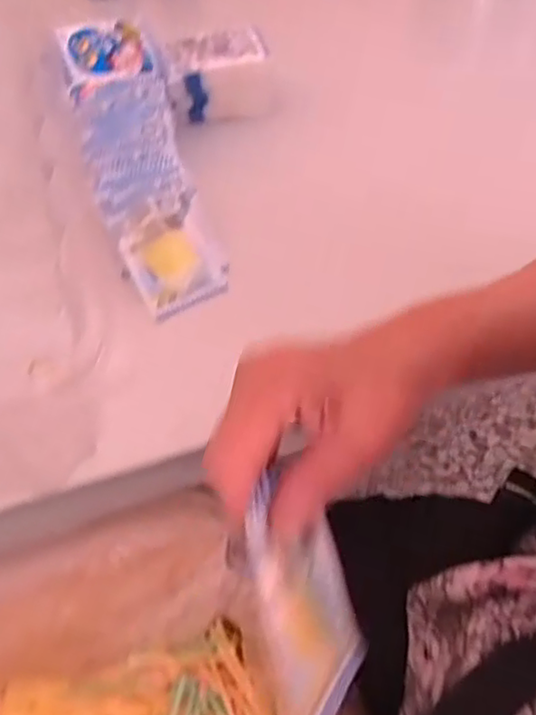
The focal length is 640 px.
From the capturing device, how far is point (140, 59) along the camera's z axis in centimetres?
64.2

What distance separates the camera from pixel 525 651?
31.2 centimetres

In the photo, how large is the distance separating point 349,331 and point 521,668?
899 mm

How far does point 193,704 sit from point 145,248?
316 mm

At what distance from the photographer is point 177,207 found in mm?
517

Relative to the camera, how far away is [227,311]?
3.711ft

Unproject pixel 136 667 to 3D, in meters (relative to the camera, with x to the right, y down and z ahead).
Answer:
(-0.079, 0.181, 0.387)

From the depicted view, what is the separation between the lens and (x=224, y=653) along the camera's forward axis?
39.5cm

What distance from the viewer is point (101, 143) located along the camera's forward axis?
555mm

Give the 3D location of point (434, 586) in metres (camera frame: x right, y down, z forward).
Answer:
(0.099, 0.136, 0.399)

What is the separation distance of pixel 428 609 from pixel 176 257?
0.304m

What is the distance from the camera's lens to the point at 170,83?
59.8 cm

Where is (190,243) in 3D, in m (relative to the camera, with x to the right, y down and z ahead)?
(-0.063, -0.093, 0.507)

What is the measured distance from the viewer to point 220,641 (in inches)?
15.51

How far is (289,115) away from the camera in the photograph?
695mm

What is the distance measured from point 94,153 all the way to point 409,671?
0.464 meters

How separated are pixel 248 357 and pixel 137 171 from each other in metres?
0.316
